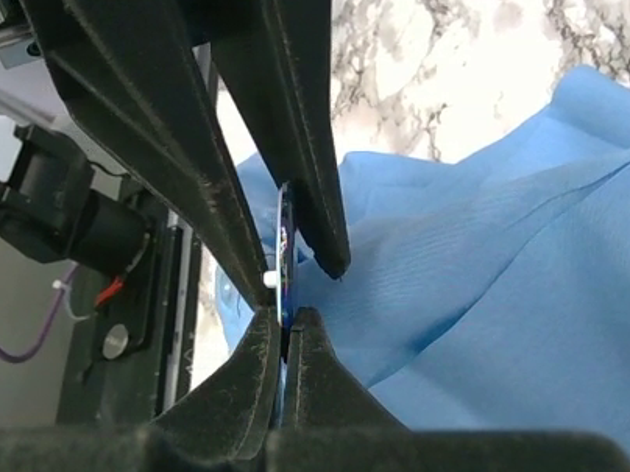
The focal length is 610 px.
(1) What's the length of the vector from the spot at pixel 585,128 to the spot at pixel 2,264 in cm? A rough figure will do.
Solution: It comes to 66cm.
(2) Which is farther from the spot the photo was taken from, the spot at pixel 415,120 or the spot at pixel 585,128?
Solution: Probably the spot at pixel 415,120.
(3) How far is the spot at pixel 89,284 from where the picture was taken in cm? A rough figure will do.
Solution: Close to 57cm.
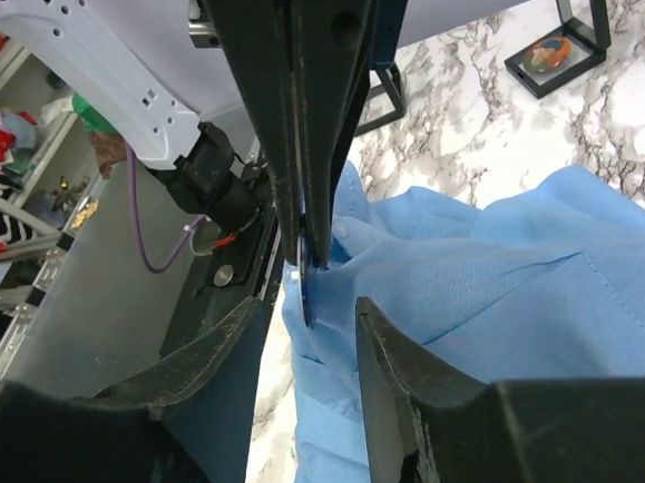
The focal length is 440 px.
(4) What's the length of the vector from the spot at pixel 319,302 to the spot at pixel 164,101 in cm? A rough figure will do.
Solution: It comes to 34cm.
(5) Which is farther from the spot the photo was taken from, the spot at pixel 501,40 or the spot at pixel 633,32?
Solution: Probably the spot at pixel 501,40.
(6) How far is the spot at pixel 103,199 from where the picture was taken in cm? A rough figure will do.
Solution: Close to 87cm.
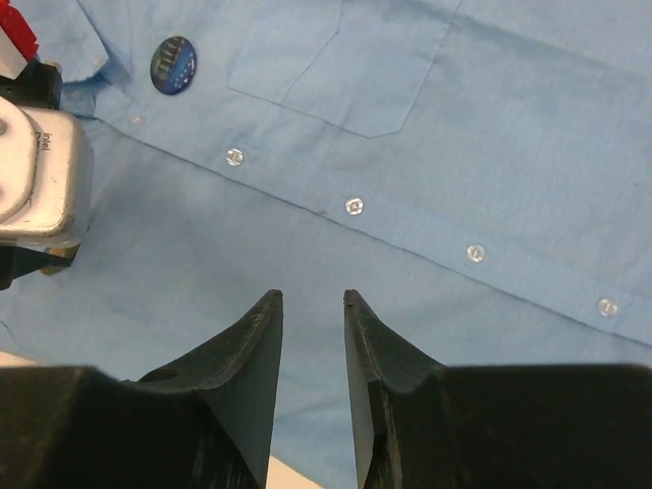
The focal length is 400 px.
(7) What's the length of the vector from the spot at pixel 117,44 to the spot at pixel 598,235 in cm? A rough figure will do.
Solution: It comes to 37cm.
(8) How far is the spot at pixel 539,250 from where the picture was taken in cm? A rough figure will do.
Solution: Close to 26cm.
